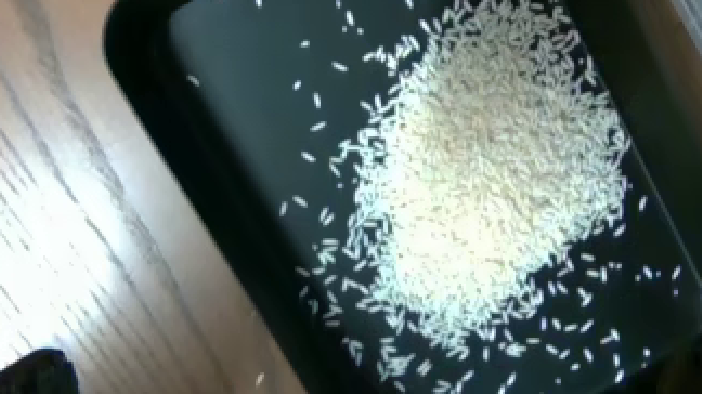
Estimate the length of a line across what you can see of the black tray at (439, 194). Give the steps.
Physical size: about 19.7 cm
Edges: (253, 296), (658, 75)
Apparent size = sqrt((658 - 253)^2 + (296 - 75)^2) = 461 px
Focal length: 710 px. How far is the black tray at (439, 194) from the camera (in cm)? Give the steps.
Depth = focal length * physical size / apparent size = 710 * 19.7 / 461 = 30.3 cm
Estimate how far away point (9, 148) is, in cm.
29.8
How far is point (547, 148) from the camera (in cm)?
31.5
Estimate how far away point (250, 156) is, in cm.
30.4
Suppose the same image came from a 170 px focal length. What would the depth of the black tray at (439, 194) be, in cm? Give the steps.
Depth = focal length * physical size / apparent size = 170 * 19.7 / 461 = 7.3 cm
